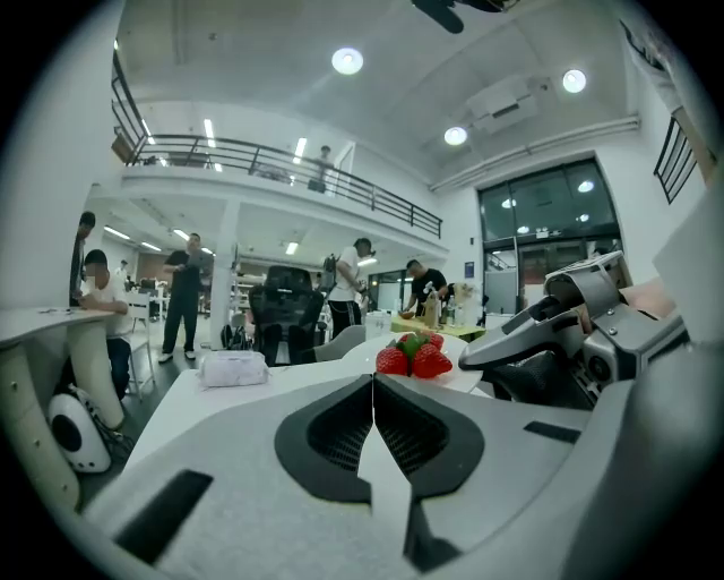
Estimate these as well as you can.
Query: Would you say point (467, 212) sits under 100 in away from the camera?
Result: No
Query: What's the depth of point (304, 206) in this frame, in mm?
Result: 2796 mm
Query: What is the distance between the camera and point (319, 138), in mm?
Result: 3950 mm
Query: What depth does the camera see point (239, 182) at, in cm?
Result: 209.9 cm
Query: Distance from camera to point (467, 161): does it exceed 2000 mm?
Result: Yes
